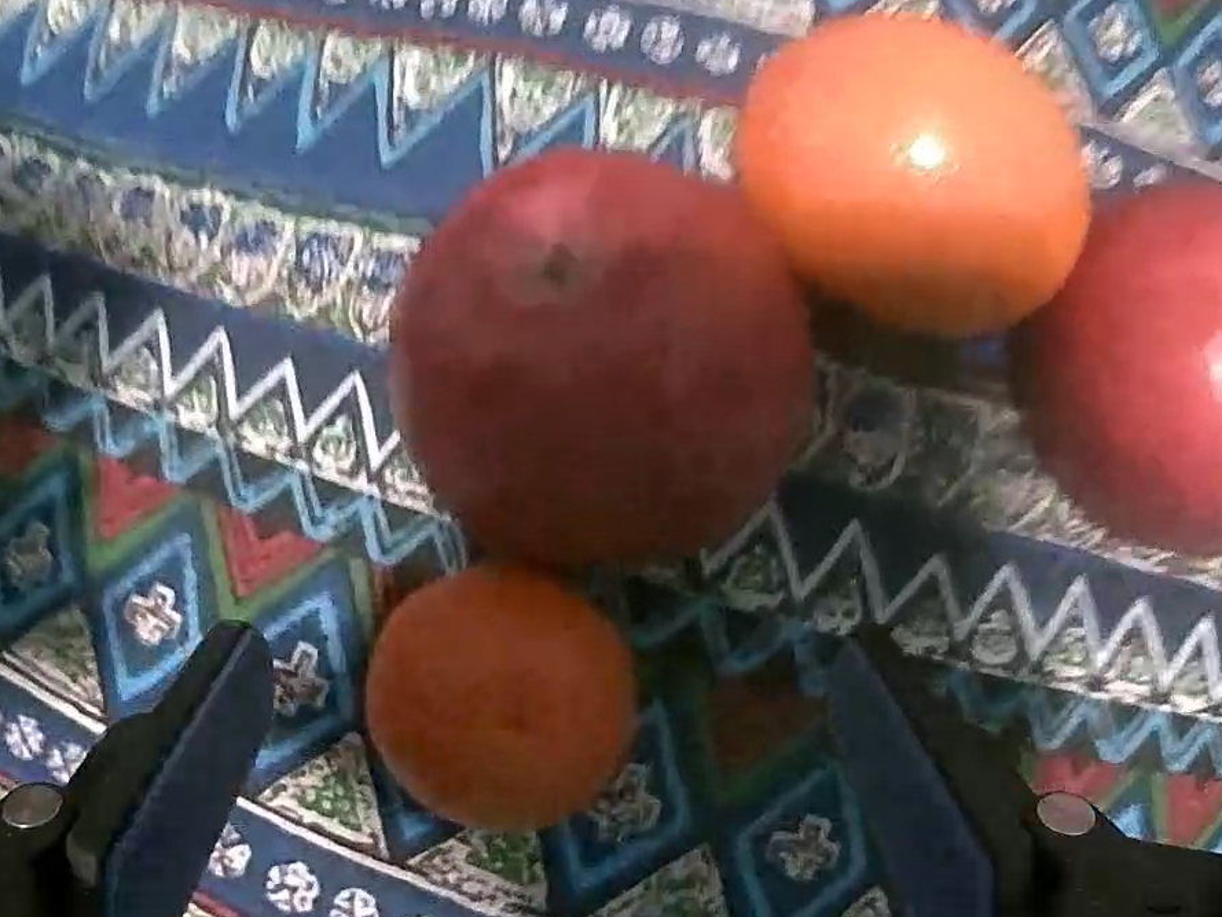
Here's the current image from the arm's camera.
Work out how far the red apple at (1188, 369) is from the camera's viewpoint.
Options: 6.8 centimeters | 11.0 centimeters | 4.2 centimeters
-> 11.0 centimeters
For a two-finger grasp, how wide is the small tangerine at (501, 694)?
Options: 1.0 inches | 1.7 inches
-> 1.7 inches
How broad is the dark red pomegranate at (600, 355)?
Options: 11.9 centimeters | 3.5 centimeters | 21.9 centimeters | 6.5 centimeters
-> 6.5 centimeters
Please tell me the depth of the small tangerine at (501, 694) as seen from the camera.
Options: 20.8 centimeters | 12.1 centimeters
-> 12.1 centimeters
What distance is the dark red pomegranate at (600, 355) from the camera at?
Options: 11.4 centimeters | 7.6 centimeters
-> 11.4 centimeters
